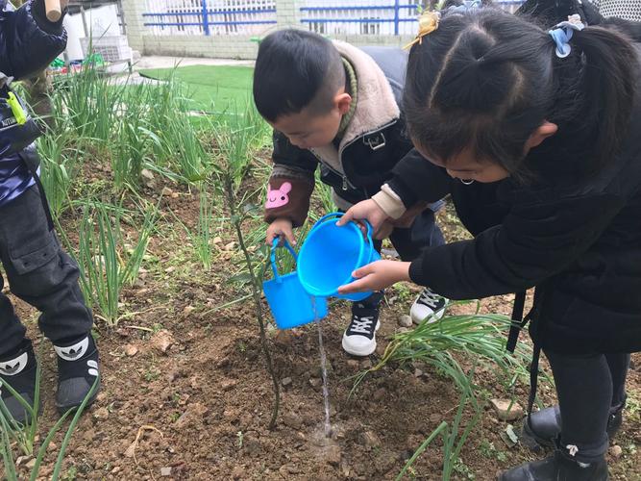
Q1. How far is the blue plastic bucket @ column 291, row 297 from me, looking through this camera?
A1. About 1.740 m

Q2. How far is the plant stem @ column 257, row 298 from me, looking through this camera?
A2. About 1.561 m

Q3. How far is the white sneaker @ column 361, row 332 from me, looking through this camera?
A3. About 1.932 m

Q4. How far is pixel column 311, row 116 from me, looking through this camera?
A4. About 1.643 m

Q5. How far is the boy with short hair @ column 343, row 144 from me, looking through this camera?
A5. About 1.769 m

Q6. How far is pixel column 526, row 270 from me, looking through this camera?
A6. About 1.397 m

